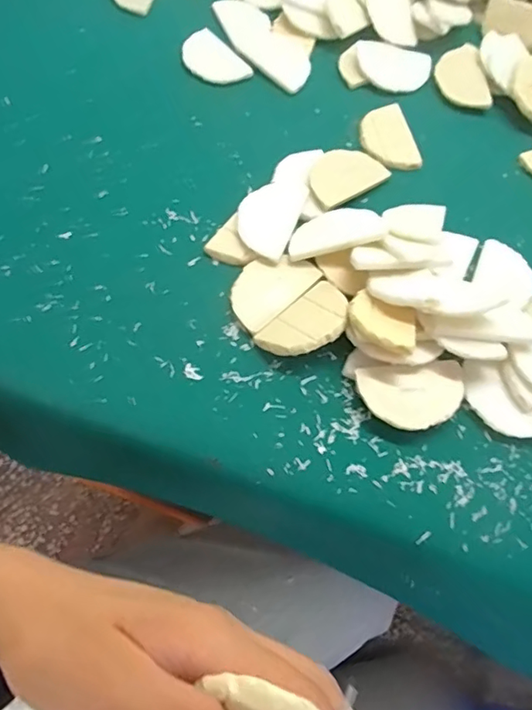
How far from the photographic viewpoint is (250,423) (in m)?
0.35

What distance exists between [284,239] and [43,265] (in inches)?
6.88

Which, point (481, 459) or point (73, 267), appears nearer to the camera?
point (481, 459)

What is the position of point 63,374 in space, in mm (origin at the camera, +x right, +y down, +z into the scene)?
(-130, 13, 351)

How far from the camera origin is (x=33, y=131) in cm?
44.5

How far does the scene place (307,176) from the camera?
0.42 metres

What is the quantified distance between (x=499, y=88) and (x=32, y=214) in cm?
40.1

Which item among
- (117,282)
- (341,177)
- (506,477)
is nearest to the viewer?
(506,477)

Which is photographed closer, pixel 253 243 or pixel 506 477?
pixel 506 477

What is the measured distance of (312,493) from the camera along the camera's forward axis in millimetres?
332

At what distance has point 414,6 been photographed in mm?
507

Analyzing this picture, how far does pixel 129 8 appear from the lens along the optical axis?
511 millimetres

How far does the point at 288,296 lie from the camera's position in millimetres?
384

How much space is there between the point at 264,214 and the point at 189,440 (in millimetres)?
178

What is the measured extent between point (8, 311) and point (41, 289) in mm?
26

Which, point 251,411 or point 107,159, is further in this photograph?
point 107,159

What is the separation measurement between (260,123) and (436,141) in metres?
0.15

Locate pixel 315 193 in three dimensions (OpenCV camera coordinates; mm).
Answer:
(38, -123, 417)

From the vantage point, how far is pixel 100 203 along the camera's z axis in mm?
418

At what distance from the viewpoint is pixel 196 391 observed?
35.6cm

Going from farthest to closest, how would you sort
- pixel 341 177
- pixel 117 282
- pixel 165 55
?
pixel 165 55
pixel 341 177
pixel 117 282

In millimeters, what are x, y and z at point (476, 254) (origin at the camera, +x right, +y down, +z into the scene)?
(157, -75, 407)

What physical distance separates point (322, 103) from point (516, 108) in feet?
0.54
